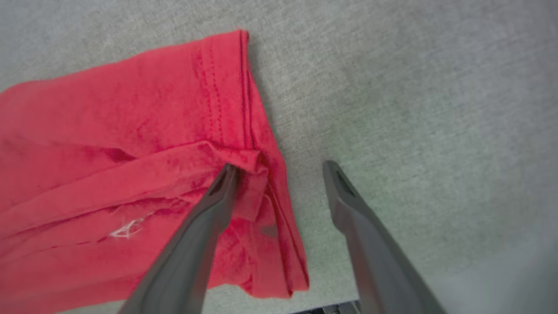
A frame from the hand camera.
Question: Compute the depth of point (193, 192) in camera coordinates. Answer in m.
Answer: 0.101

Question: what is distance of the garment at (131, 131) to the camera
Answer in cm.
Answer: 9.7

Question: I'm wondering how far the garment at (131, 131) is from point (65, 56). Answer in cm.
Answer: 6.7

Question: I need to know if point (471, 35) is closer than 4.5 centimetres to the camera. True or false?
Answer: False

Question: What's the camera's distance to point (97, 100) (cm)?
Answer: 9.7

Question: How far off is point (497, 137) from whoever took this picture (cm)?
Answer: 8.7

